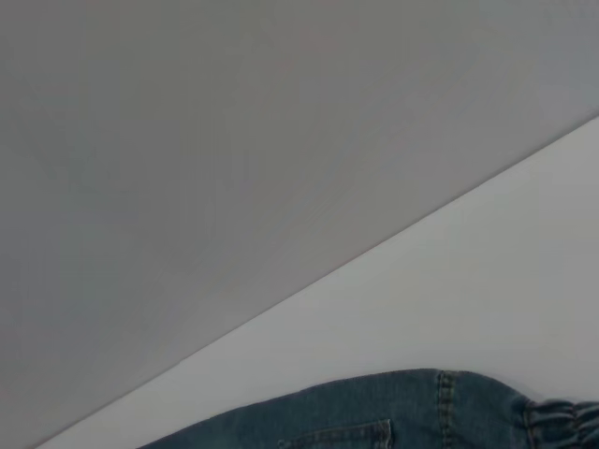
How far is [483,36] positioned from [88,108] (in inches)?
10.33

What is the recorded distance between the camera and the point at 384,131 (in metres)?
0.413

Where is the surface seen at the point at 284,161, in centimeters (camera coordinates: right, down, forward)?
(-1.7, -4.9, 42.7)

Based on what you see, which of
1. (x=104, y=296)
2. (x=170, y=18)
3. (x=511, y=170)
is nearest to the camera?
(x=170, y=18)

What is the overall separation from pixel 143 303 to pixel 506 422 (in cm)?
35.0

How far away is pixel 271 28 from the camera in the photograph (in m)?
0.351

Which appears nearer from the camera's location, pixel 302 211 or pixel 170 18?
pixel 170 18

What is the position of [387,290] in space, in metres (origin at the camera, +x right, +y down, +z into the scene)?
(0.066, 0.053, 0.460)

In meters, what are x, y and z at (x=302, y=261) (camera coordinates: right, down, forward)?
(-0.003, 0.032, 0.513)

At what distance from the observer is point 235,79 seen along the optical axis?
37.5 centimetres

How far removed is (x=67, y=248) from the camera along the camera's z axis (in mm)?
477

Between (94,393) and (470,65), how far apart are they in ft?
1.767

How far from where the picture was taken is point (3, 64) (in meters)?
0.356

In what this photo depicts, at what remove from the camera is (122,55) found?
0.357m

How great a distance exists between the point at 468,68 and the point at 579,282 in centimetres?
15.4

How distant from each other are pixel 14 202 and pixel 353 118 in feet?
0.869

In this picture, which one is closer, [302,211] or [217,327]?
[302,211]

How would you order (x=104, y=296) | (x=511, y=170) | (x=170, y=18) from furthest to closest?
(x=104, y=296), (x=511, y=170), (x=170, y=18)

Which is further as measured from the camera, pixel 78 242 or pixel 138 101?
pixel 78 242

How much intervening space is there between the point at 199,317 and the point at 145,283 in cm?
7.2

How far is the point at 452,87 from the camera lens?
39.0cm

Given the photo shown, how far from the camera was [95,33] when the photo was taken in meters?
0.346

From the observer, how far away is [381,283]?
18.51 inches
